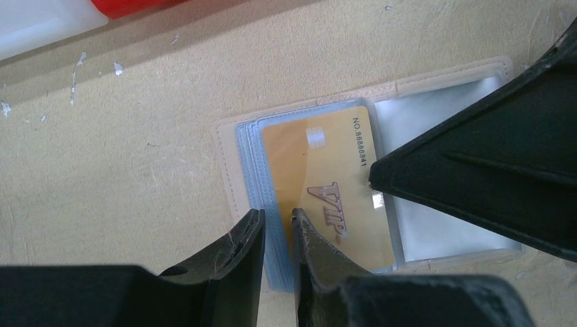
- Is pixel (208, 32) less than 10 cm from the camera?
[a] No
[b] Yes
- a
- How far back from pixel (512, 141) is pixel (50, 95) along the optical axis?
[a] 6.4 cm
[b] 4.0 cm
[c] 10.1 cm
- a
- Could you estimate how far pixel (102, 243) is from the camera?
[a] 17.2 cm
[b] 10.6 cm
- a
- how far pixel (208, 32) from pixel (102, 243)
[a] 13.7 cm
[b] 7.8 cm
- a
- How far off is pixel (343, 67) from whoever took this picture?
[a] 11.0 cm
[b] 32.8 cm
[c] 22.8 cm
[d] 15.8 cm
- d
